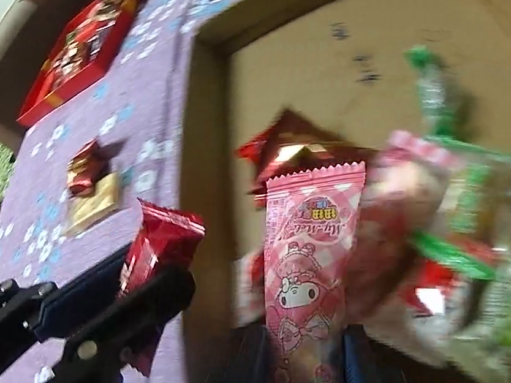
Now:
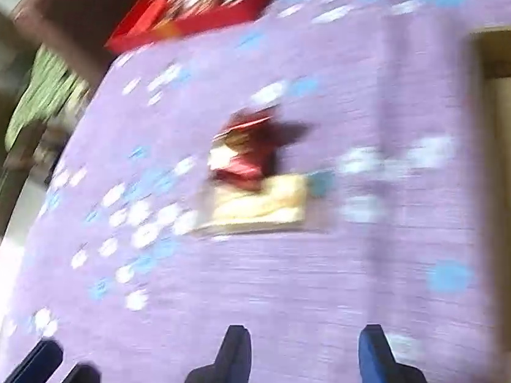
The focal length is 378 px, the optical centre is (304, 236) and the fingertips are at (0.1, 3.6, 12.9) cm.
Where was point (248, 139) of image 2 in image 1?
[85, 162]
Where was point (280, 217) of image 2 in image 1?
[101, 206]
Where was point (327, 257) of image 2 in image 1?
[128, 223]
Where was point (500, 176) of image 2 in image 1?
[219, 125]
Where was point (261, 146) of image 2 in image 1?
[93, 163]
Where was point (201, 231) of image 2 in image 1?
[69, 234]
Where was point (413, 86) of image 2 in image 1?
[181, 84]
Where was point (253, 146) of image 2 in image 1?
[87, 165]
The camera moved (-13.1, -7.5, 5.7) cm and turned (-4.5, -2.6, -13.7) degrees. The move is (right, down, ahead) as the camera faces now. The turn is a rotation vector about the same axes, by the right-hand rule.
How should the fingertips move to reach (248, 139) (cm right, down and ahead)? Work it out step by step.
In image 1: (85, 162)
Lens distortion: too large to triangulate
Depth by eye ≈ 25.6 cm
Right of the camera ≈ -3.9 cm
Down from the camera ≈ -6.8 cm
Offset = (right, down, depth) − fingertips = (-3.9, -6.8, 25.6) − (0.1, 3.6, 12.9) = (-4.0, -10.4, 12.7) cm
Is that point where the fingertips would close? no
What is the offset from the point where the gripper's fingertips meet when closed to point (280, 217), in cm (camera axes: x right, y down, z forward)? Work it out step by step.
In image 1: (101, 206)
Lens distortion: too large to triangulate
Depth by eye ≈ 23.4 cm
Right of the camera = (x − centre x) × depth / focal length = (280 − 304) × 23.4 / 378 = -1.5 cm
Down from the camera = (y − centre y) × depth / focal length = (217 − 236) × 23.4 / 378 = -1.2 cm
Offset = (right, down, depth) − fingertips = (-1.5, -1.2, 23.4) − (0.1, 3.6, 12.9) = (-1.6, -4.8, 10.5) cm
Is that point where the fingertips would close? no
